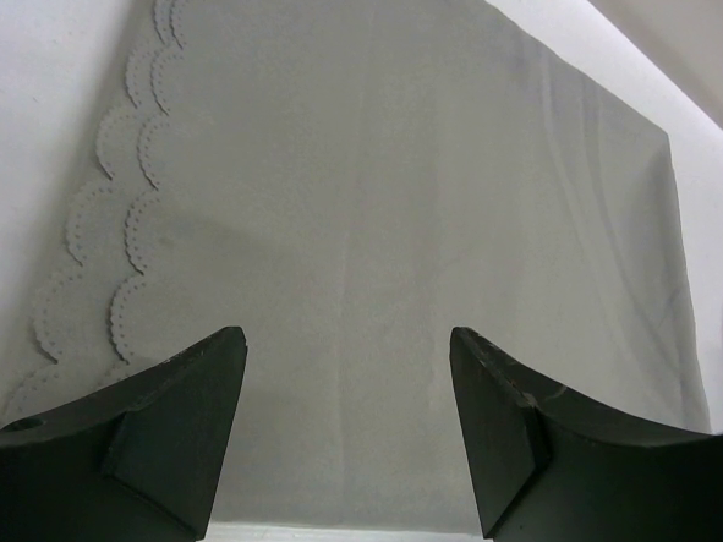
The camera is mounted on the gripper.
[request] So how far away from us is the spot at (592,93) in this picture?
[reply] About 15.9 in
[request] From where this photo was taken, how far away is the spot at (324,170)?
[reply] About 9.7 in
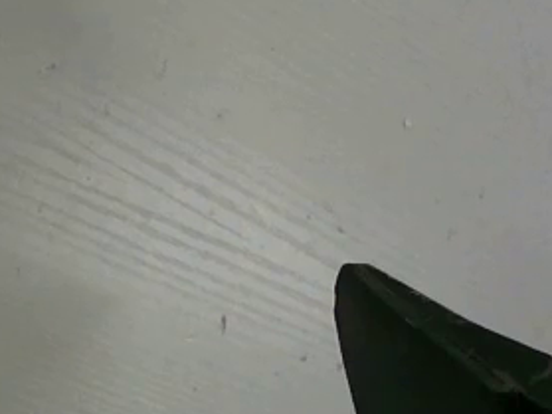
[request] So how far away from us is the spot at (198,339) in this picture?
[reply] About 9.2 in
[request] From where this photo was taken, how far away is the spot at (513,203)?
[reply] About 11.4 in
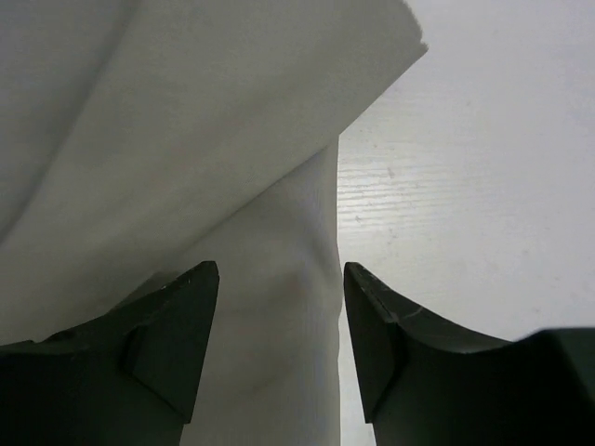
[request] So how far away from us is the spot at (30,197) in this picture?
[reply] About 7.2 in
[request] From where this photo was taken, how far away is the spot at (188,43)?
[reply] About 7.7 in
